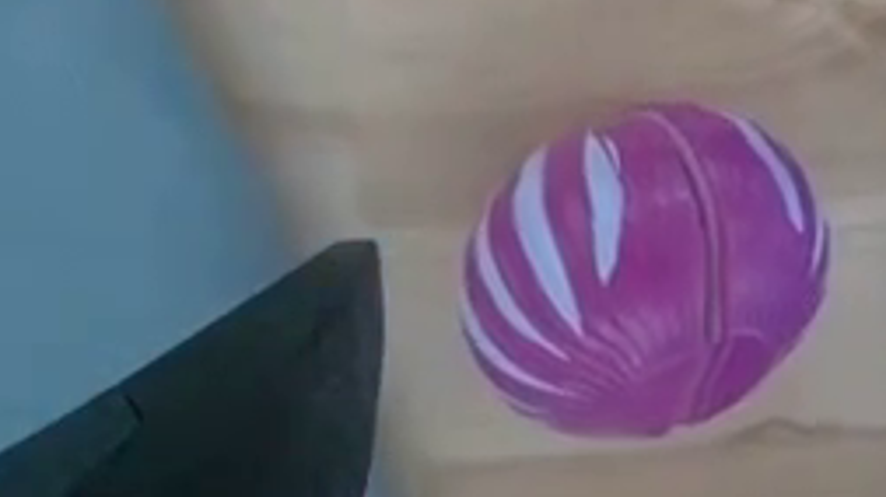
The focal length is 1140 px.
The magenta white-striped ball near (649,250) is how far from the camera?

About 14.9 centimeters

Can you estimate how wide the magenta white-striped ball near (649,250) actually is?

About 5.2 centimeters

